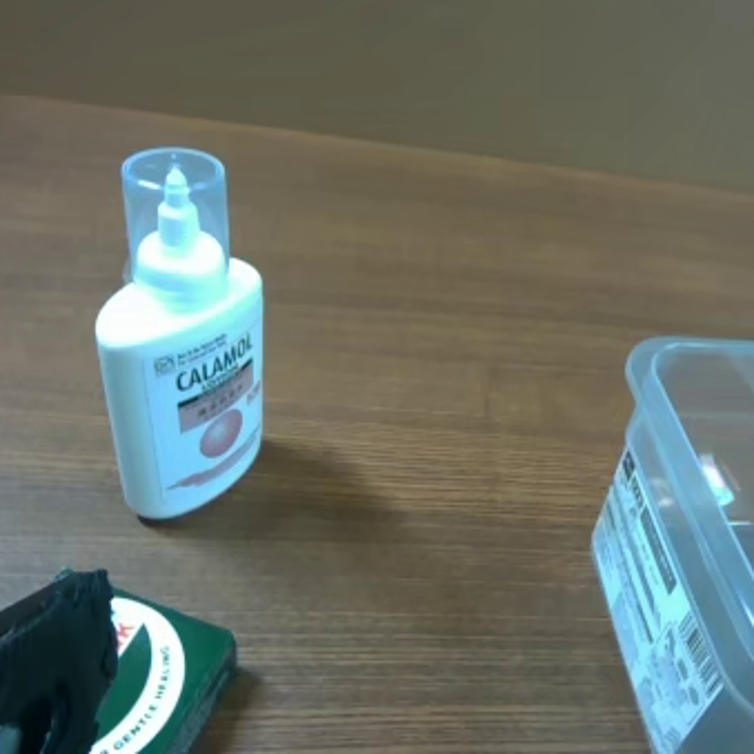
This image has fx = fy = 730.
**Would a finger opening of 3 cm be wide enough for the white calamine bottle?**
No

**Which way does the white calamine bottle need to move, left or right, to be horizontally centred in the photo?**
right

